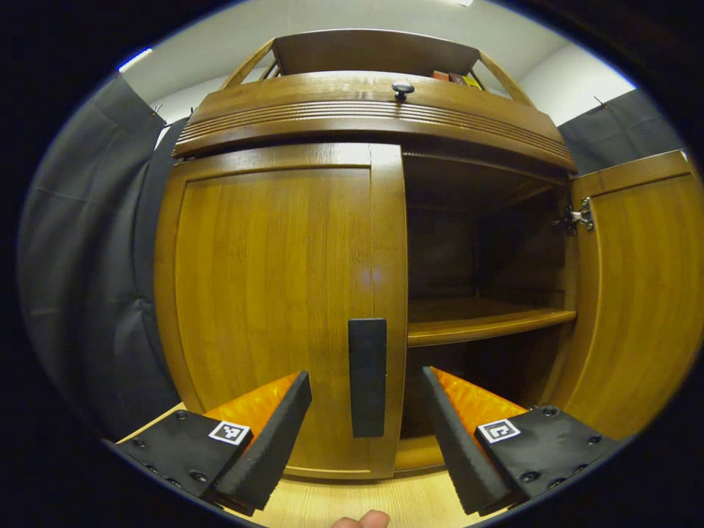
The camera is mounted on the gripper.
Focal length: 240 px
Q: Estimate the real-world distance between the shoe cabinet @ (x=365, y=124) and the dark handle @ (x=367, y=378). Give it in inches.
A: 11.6 in
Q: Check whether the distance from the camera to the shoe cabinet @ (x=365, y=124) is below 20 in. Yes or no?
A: yes
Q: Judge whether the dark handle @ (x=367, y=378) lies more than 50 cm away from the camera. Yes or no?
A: no
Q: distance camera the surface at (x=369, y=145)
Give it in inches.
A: 8.9 in
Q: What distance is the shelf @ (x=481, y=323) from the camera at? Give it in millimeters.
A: 247 mm
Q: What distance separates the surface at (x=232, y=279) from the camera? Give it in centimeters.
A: 21.4 cm
